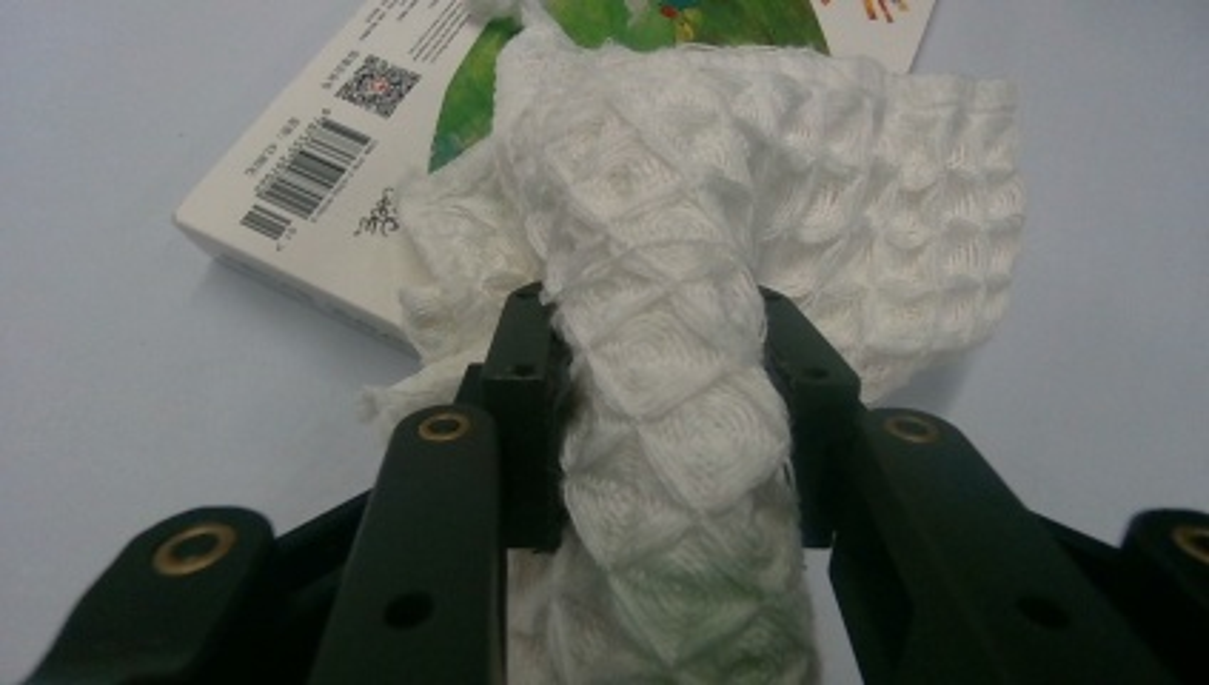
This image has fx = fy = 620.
The barcode near (303, 178), length end to end? (Unit: mm) Return JSON.
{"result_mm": 23}

please estimate depth for the white cloth near (685, 175)
(Unit: mm) Return JSON.
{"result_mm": 84}

Report the point-to-point distance between the barcode near (303, 178) and the white cloth near (685, 175). (Unit: mm) Return JSON.
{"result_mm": 90}

